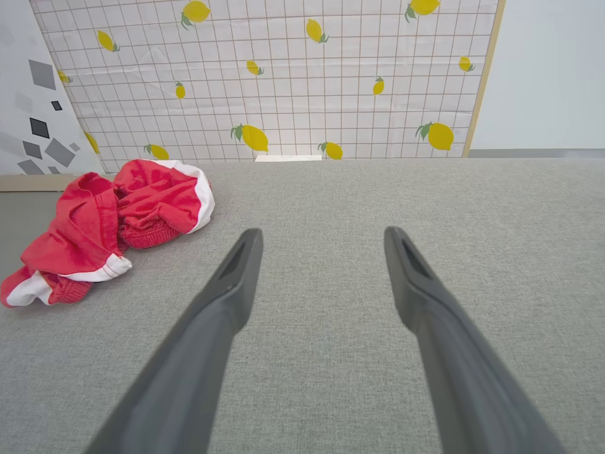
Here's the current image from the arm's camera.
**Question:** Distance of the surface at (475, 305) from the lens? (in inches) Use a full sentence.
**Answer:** Looking through the camera, the surface at (475, 305) is about 9.8 inches away.

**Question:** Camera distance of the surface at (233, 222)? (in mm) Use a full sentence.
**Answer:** The camera sees the surface at (233, 222) at a depth of 354 millimeters.

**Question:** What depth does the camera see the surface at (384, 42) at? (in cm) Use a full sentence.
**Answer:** Measured from the camera, the surface at (384, 42) is 77.6 centimeters away.

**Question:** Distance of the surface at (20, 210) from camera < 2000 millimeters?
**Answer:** Yes.

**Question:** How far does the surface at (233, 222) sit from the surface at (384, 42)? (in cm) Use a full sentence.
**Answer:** The straight-line distance between the surface at (384, 42) and the surface at (233, 222) is 70.4 centimeters.

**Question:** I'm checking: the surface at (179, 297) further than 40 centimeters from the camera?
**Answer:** No.

